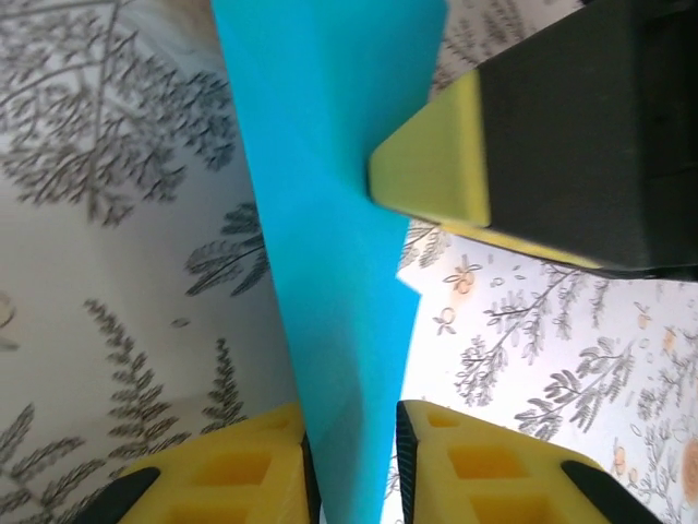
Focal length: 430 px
From the camera, how far is the surface at (192, 25)?
Answer:
Approximately 3.9 inches.
I'd like the distance from the camera to the surface at (596, 91).
Answer:
About 3.3 inches from the camera.
Next: depth of the surface at (422, 275) minus depth of the surface at (168, 143).
Answer:
That's about 1.7 inches.
What's the 3D distance the surface at (168, 143) to the surface at (192, 25)?
Answer:
Somewhere around 1.2 inches.
How much further from the camera does the surface at (316, 84) appear to be than the surface at (182, 430)?
Answer:
0.9 inches, approximately.
